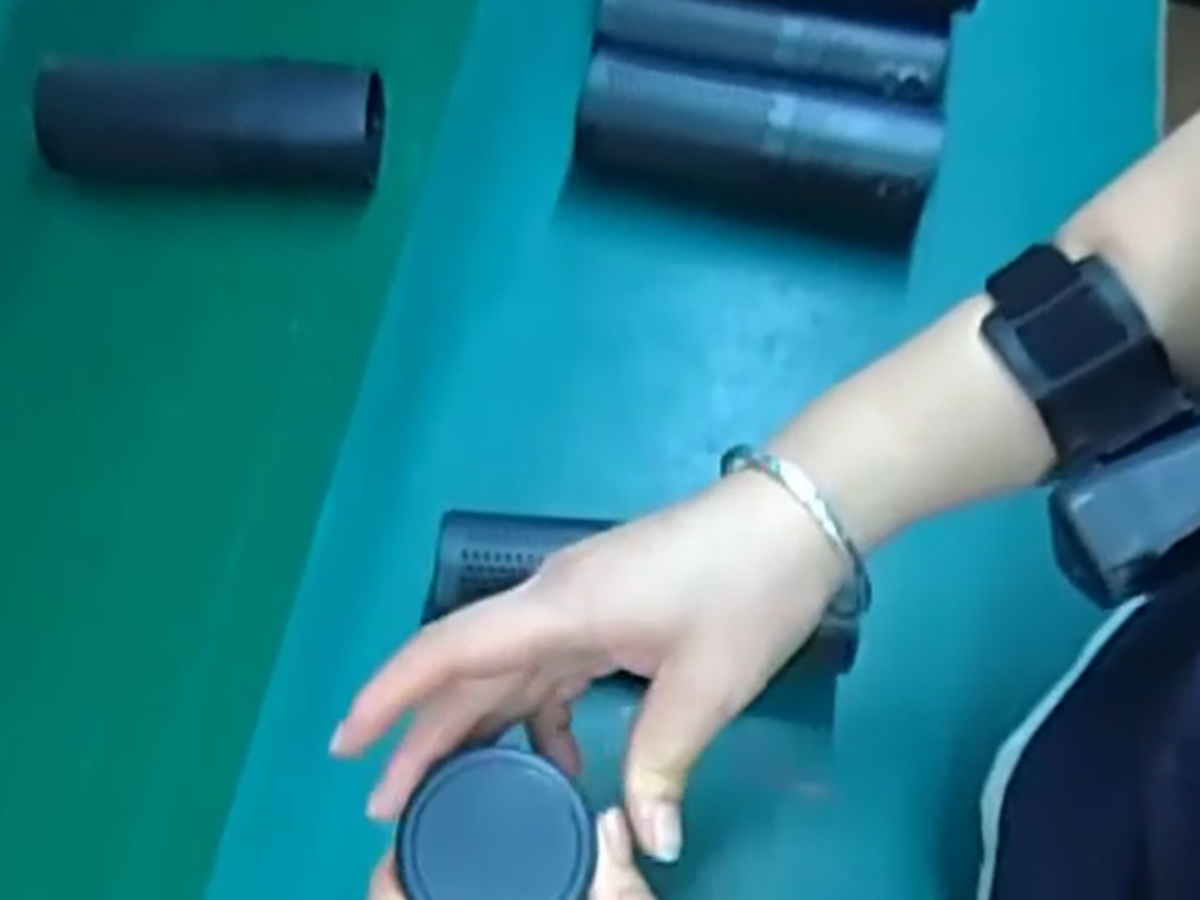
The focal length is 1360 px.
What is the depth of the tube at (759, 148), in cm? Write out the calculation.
Opposite edges: (578, 103), (930, 186)
Physical size ~ 16.8 cm
Size in pixels = sqrt((930 - 578)**2 + (186 - 103)**2) = 362 px
Depth = focal length * physical size / size in pixels = 1360 * 16.8 / 362 = 63.1 cm
